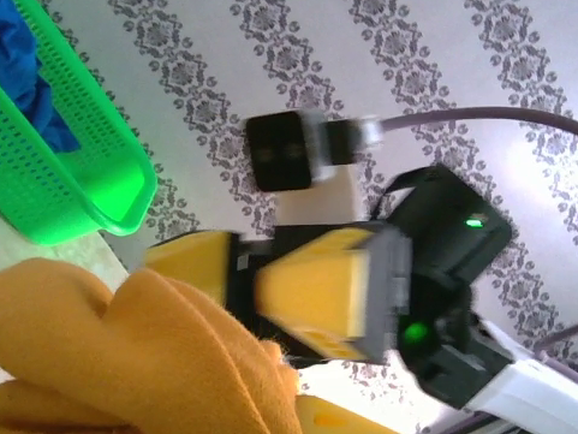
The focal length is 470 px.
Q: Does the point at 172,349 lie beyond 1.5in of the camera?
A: yes
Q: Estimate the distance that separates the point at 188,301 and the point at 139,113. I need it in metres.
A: 0.647m
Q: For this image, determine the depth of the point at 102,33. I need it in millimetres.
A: 652mm
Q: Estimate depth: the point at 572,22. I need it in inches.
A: 25.4in
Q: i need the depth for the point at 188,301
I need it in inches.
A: 3.1in
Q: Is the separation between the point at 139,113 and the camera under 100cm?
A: yes
